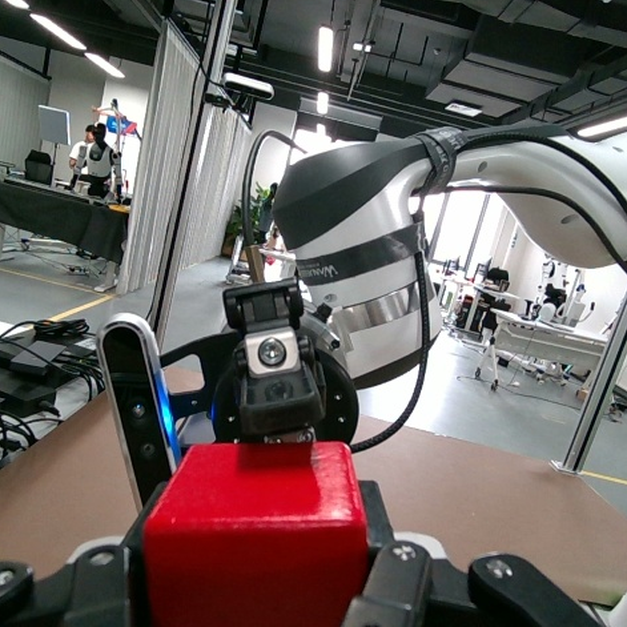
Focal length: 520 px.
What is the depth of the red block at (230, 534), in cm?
11.5
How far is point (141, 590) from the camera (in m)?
0.123
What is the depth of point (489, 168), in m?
0.417
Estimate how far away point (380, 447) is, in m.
1.264
